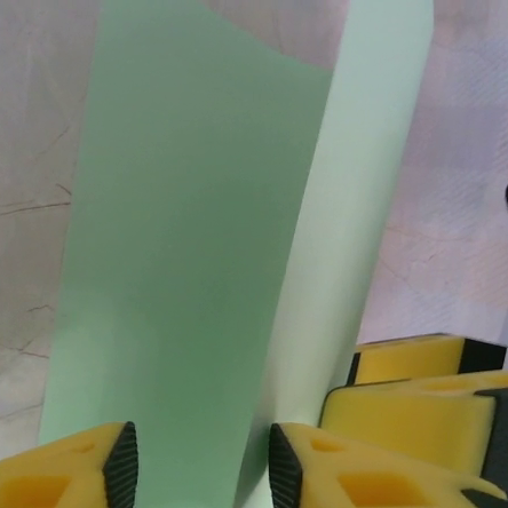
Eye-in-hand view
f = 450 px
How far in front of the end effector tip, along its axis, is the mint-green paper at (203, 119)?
6.8 cm.

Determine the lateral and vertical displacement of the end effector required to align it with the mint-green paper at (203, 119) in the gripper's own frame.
0.1 cm to the right and 5.6 cm up.

